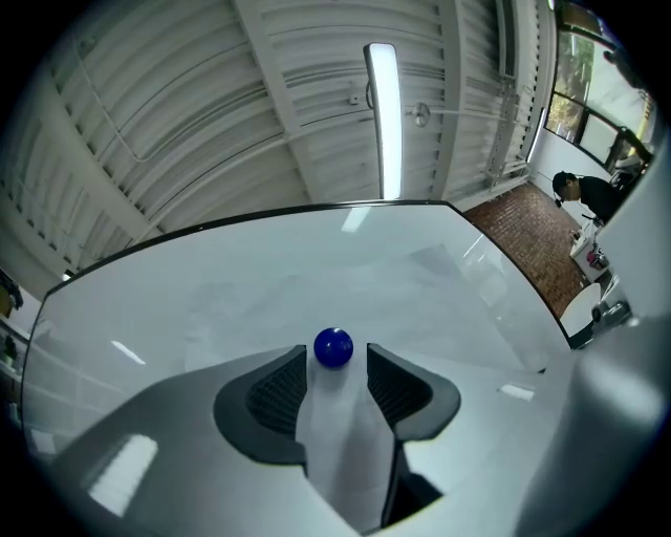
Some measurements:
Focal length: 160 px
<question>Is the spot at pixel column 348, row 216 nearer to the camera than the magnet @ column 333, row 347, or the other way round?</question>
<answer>Should be the magnet @ column 333, row 347.</answer>
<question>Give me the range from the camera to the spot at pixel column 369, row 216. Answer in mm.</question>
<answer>That's 242 millimeters.</answer>
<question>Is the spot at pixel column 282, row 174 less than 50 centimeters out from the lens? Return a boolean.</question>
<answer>false</answer>
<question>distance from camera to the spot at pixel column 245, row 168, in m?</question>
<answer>1.02 meters from the camera.</answer>
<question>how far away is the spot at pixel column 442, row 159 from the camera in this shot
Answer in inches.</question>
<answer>It's 61 inches away.</answer>
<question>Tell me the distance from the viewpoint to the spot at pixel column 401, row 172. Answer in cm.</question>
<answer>Somewhere near 116 centimeters.</answer>
